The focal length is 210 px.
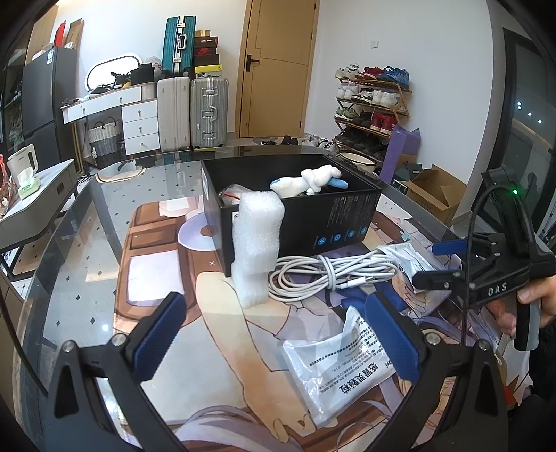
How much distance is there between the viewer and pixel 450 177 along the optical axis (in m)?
1.092

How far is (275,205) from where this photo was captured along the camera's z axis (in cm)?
12.4

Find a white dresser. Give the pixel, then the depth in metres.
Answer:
[139,111], 1.367 metres

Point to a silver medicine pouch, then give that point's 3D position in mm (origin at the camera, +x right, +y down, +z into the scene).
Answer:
(342, 365), at (47, 96, 126)

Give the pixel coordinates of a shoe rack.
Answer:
[372, 107]

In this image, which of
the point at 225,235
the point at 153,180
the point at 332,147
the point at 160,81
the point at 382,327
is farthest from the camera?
the point at 332,147

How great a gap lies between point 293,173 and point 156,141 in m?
1.894

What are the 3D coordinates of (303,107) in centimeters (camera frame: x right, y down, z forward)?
(35.1, -161.6, 244.4)

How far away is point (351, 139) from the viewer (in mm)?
1738

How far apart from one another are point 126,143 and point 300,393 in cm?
215.4

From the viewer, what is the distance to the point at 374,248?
0.249m

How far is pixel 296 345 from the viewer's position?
0.427 ft

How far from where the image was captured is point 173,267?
0.191 metres

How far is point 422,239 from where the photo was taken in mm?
279

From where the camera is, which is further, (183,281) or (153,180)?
(153,180)

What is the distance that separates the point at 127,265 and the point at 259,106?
8.418 feet

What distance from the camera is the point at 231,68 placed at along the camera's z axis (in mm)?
1820

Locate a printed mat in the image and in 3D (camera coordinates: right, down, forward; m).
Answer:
[156, 278], at (-0.114, 0.045, 0.177)

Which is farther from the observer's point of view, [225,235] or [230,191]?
[230,191]

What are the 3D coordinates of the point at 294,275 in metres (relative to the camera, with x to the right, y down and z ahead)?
(0.017, 0.042, 0.201)

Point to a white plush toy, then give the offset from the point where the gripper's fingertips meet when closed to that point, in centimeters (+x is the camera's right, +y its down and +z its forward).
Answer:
(305, 180), offset (3.8, -9.9, 13.6)

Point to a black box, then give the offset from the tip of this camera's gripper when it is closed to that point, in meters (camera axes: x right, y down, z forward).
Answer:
(298, 215), offset (0.019, -0.048, 0.052)

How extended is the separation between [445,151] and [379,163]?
553mm
